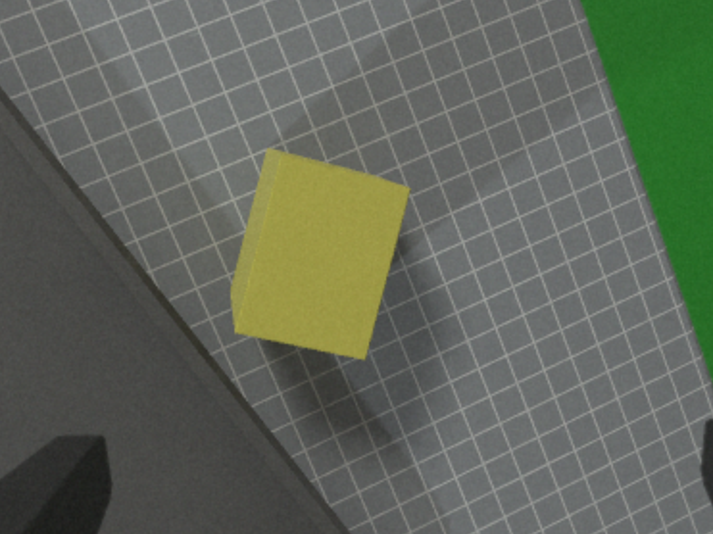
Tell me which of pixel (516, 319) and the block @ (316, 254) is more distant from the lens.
pixel (516, 319)
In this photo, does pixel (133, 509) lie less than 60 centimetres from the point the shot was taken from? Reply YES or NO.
YES
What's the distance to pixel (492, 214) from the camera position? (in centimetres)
26.4 centimetres
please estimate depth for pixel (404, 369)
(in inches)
10.5 inches
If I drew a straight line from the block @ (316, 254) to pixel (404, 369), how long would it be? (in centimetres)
7.7 centimetres
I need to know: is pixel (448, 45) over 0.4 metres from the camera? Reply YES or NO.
NO
